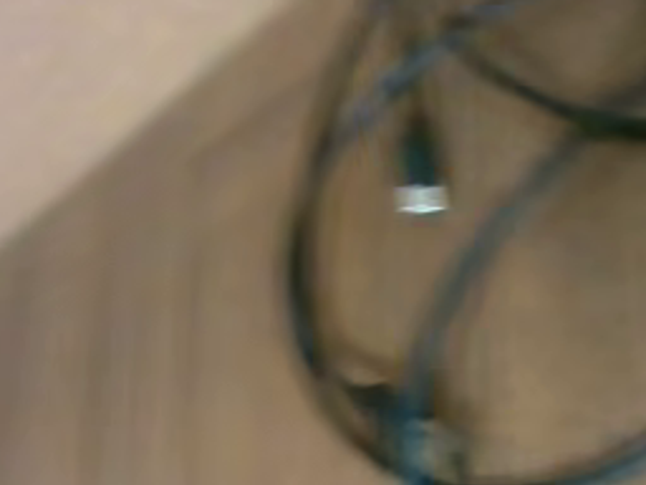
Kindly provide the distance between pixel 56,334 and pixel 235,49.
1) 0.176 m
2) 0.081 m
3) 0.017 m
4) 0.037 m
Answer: 1
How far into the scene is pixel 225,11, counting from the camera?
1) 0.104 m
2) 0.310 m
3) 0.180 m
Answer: 2
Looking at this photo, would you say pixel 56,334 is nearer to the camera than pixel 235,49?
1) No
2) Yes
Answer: 1
